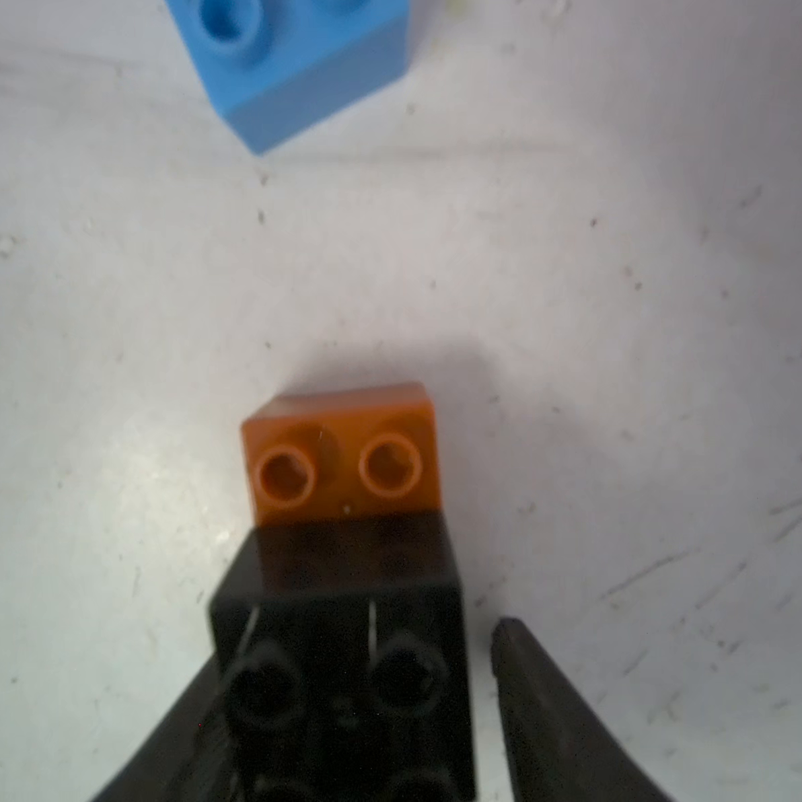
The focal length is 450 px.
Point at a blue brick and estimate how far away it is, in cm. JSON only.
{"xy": [289, 54], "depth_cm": 6.4}
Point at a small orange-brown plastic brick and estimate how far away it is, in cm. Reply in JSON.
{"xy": [338, 453], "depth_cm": 7.1}
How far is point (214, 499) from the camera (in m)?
0.096
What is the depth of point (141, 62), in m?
0.084
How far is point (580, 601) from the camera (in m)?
0.097
